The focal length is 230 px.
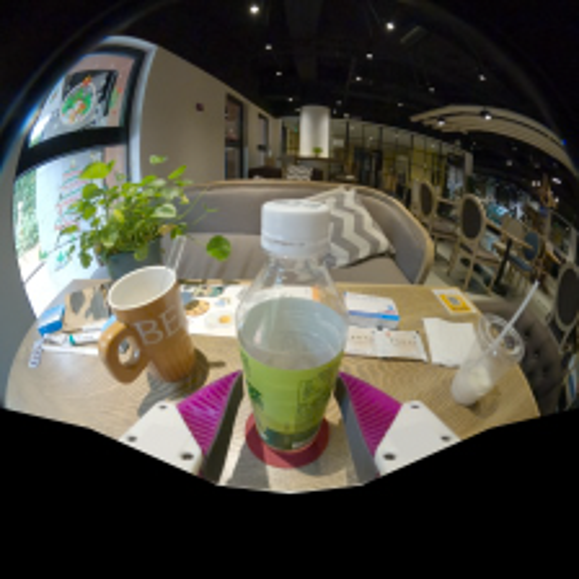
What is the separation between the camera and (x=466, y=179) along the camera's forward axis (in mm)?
3928

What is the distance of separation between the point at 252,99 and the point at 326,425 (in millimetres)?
4835

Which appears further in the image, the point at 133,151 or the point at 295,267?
the point at 133,151

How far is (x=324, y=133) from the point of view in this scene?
12.895 feet

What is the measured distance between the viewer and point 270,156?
199.62 inches

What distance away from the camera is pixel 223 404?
10.2cm

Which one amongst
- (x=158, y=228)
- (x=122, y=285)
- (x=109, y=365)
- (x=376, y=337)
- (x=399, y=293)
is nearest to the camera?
(x=109, y=365)

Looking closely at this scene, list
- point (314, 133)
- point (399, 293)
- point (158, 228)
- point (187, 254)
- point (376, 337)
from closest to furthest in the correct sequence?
point (376, 337)
point (158, 228)
point (399, 293)
point (187, 254)
point (314, 133)

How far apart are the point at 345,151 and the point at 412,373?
6.188 metres

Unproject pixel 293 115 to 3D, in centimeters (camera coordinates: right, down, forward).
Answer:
(6.0, -429.4, 436.3)

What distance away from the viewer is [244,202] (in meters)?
1.277

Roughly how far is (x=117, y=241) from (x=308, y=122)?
5.005 metres

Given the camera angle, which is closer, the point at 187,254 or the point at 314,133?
the point at 187,254

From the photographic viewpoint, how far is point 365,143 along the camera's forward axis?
4837mm

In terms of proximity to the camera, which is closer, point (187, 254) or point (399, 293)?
point (399, 293)

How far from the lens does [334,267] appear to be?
3.408 feet

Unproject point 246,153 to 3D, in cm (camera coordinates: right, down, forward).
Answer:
(-85.9, -262.0, 378.4)

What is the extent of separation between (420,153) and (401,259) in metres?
5.815

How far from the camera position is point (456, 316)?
379mm

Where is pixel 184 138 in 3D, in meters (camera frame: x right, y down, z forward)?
(-1.106, -1.563, 1.760)

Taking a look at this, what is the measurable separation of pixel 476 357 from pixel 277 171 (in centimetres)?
410.0

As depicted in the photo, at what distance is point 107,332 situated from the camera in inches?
6.40

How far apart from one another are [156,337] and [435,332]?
0.426 metres
